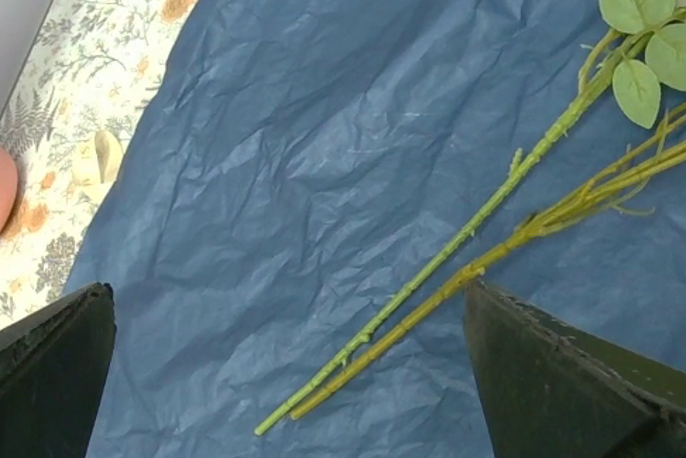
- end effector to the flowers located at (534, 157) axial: 13.5 cm
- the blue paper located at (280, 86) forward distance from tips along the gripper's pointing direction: 27.4 cm
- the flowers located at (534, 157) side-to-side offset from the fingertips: 12.1 cm to the right
